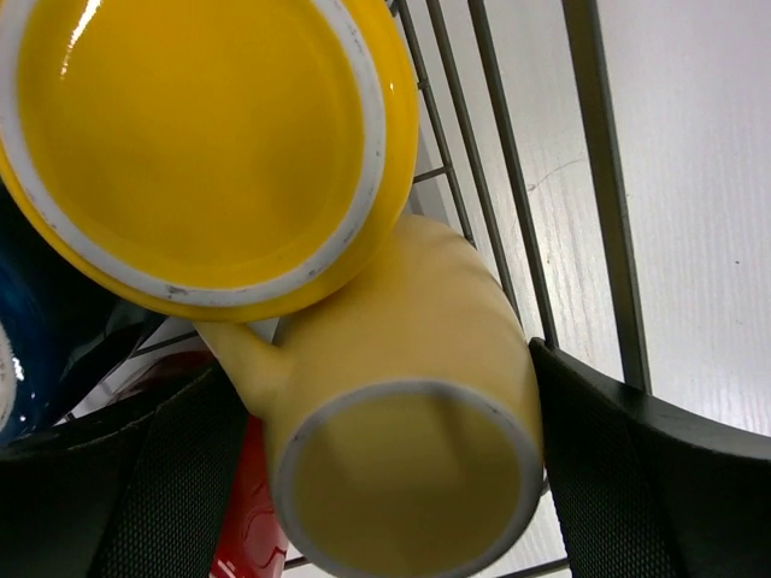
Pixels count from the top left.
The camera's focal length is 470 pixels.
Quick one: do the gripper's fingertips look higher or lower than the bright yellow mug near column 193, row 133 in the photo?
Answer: The gripper's fingertips are lower in the photo.
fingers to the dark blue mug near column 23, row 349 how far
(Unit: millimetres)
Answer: About 92mm straight-line.
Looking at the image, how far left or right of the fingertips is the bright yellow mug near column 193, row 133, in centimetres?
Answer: Roughly 3.6cm left for the bright yellow mug near column 193, row 133.
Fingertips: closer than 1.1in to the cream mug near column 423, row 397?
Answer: No
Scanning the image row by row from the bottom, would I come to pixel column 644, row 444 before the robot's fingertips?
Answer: Yes.
